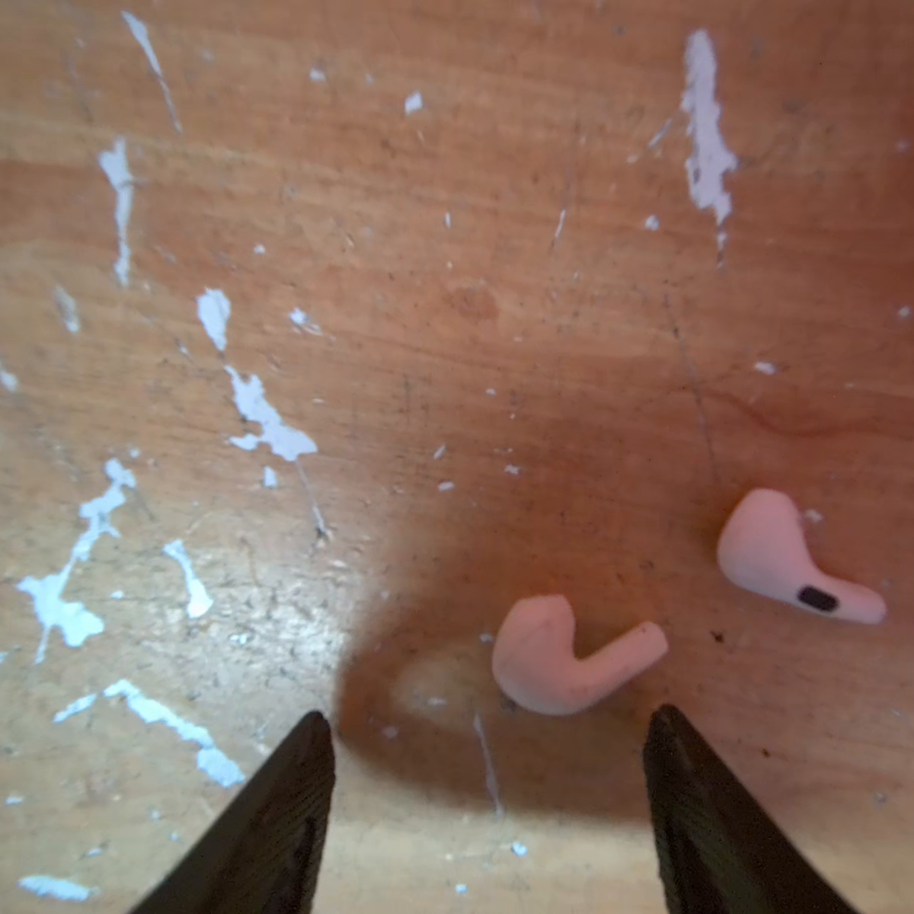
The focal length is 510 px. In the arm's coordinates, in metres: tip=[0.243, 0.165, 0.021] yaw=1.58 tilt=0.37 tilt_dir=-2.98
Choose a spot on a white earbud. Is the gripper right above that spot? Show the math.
White earbud: pixel (552, 683)
Going straight down, the gripper lands at: (488, 712)
Offset right in the image: about 0.012 m
Offset up in the image: about 0.012 m
Image right, in the arm's axes = (cos(yaw), sin(yaw)) = (cos(1.58), sin(1.58)) = (-0.009, 1.000)
Image up, in the arm's axes = (-sin(yaw), cos(yaw)) = (-1.000, -0.009)
Move = offset right * image right + offset up * image up = 0.012 * (-0.009, 1.000) + 0.012 * (-1.000, -0.009) = (-0.012, 0.012) m
New position = tip + move = (0.243, 0.165) + (-0.012, 0.012) = (0.231, 0.177) m
Distance to move = sqrt((-0.012)^2 + 0.012^2) = 0.017 m
Lined up (within 0.02 m)? 0.017 < 0.02, so yes
